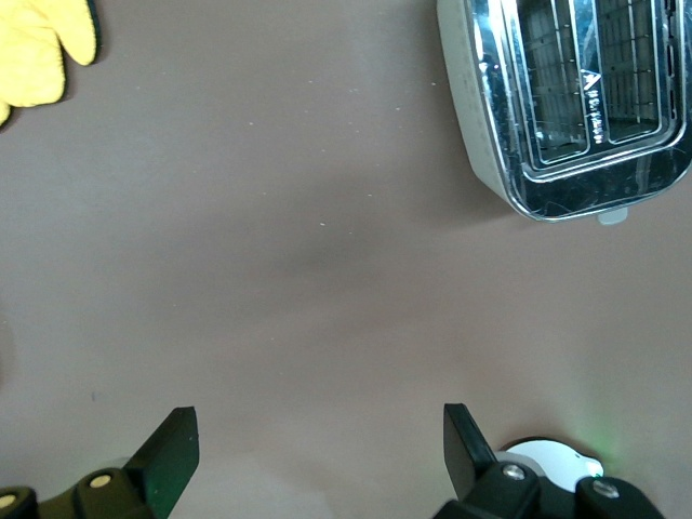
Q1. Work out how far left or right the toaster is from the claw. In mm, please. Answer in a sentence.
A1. The sideways correction needed to align the end effector with the toaster is 186 mm to the right.

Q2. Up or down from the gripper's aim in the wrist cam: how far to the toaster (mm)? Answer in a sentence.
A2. In the eye-in-hand camera, the up/down gap between the gripper's aim and the toaster is 173 mm up.

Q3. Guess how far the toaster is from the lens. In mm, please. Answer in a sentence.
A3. The distance from the camera to the toaster is 324 mm.

